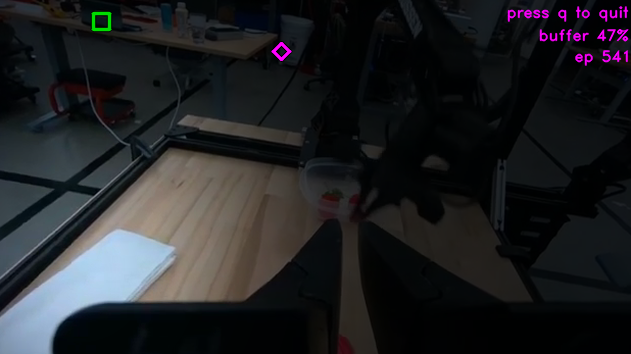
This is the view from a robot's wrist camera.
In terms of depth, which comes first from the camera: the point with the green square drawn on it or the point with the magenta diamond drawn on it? The point with the green square drawn on it.
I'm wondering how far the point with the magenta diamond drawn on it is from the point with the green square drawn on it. Roughly 9.0 ft.
